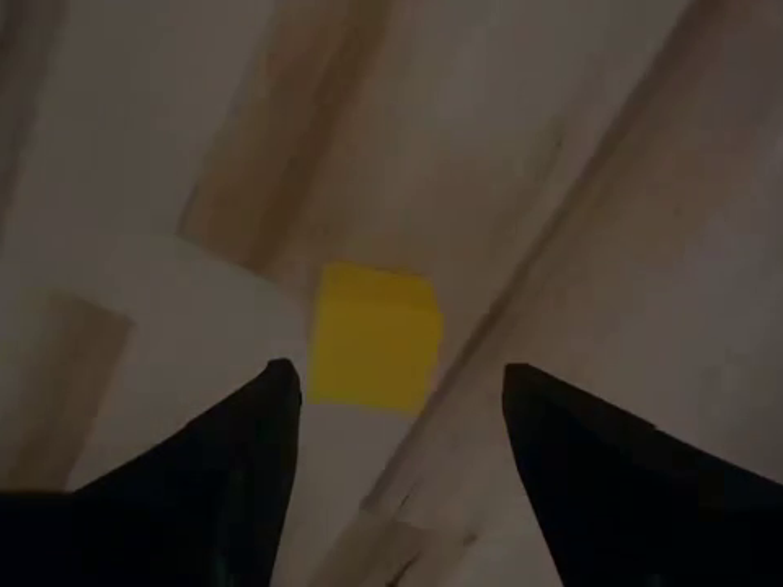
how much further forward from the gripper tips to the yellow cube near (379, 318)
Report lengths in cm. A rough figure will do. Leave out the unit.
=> 2
